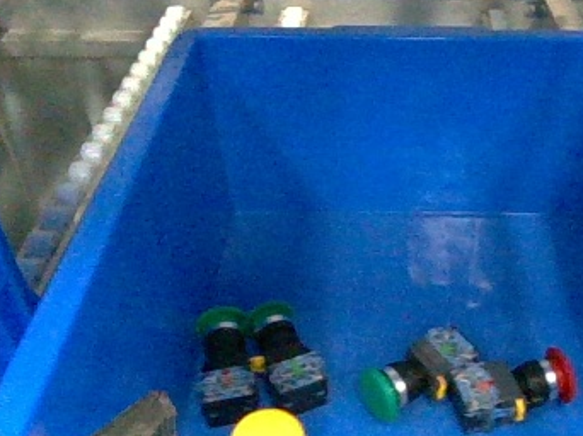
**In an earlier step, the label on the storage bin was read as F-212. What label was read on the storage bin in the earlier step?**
The label on the storage bin was read as F-212.

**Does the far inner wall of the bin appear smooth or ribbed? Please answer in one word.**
Smooth

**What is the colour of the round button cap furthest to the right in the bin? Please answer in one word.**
Red

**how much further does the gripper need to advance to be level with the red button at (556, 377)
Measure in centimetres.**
about 28.1 cm

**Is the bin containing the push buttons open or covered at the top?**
Open at the top

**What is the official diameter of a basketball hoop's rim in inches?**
The official diameter of a basketball hoop's rim is 18 inches.

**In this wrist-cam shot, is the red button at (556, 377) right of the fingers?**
yes

